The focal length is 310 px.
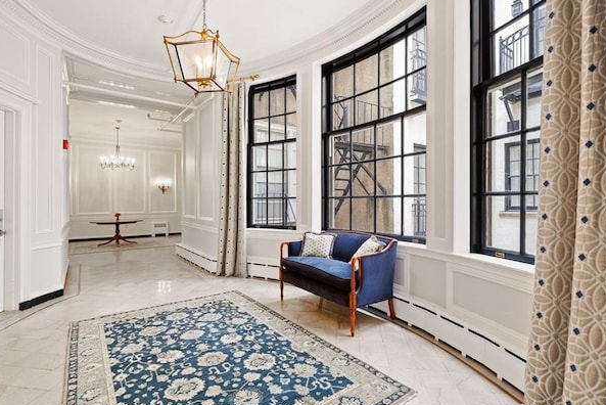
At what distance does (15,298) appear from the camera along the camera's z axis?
3.41 meters

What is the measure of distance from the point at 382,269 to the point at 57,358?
2.74 meters

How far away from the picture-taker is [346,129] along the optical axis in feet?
13.1

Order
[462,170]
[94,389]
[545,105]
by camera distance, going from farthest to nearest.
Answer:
1. [462,170]
2. [94,389]
3. [545,105]

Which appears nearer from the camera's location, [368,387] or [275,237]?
[368,387]

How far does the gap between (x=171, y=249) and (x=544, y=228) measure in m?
7.76

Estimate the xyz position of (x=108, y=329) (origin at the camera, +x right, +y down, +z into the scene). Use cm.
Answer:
(-179, 117, 288)

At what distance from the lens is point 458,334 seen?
248 centimetres

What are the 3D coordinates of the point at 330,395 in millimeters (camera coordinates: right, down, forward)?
(168, 1176, 1924)

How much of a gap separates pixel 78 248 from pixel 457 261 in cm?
891

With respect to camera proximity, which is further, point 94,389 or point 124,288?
point 124,288

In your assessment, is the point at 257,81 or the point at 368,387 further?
the point at 257,81

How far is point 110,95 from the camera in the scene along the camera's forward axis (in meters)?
5.36

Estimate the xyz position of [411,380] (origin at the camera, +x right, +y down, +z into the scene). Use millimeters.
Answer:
(720, 1187, 2101)

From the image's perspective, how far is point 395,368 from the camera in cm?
226

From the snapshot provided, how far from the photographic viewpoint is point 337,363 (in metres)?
2.30

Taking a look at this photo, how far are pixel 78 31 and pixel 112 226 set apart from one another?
751cm

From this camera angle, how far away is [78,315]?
329 centimetres

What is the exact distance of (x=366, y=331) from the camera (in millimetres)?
2882

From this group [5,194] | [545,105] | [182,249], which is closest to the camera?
[545,105]

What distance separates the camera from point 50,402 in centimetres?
186

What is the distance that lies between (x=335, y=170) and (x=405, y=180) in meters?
1.11

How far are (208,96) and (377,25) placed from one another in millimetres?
3164
